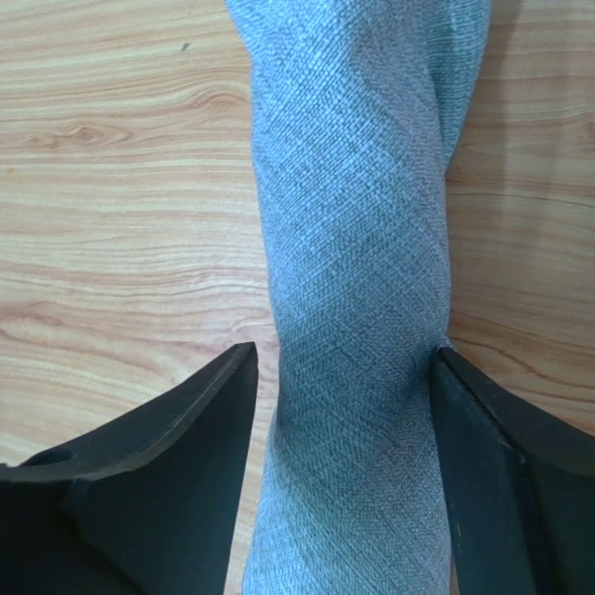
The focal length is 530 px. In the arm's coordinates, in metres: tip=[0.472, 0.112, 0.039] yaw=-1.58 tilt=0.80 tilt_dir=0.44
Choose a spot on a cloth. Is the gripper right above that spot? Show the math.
Cloth: pixel (363, 63)
Where the gripper would land: (341, 356)
Error right in the picture ≈ 0.014 m
Error up in the picture ≈ 0.073 m
Picture right, in the arm's axes = (cos(yaw), sin(yaw)) = (cos(-1.58), sin(-1.58)) = (-0.009, -1.000)
Picture up, in the arm's axes = (-sin(yaw), cos(yaw)) = (1.000, -0.009)
Move = error right × picture right + error up × picture up = 0.014 × (-0.009, -1.000) + 0.073 × (1.000, -0.009) = (0.073, -0.015) m
New position = tip + move = (0.472, 0.112) + (0.073, -0.015) = (0.545, 0.097) m
Distance to move = √(0.073² + (-0.015)²) = 0.075 m
Lined up (within 0.02 m)? 0.075 ≥ 0.02, so no
